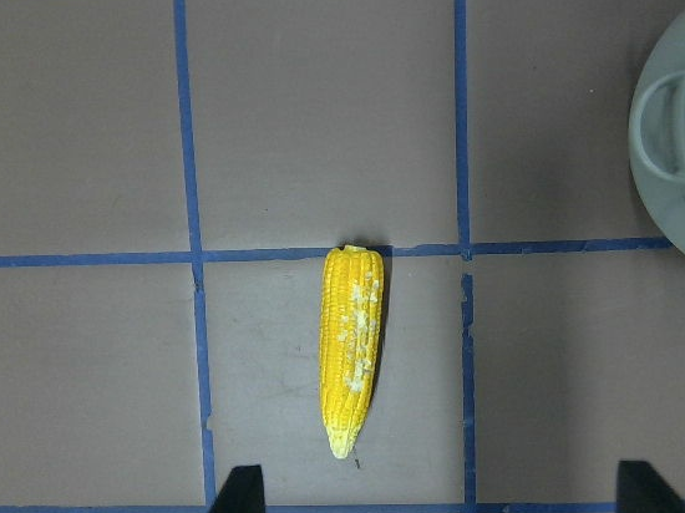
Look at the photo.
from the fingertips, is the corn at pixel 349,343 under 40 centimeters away yes
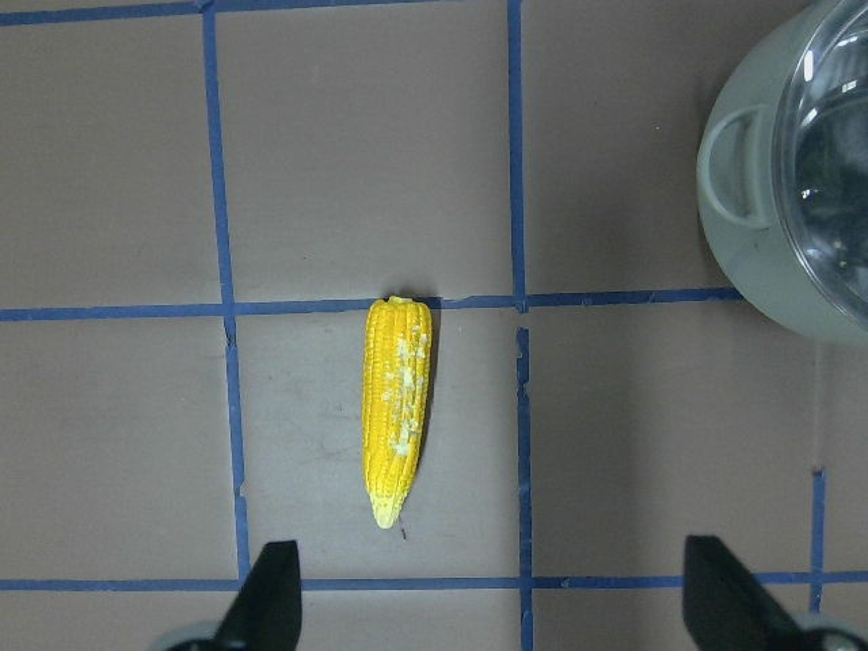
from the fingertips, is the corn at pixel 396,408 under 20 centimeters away no
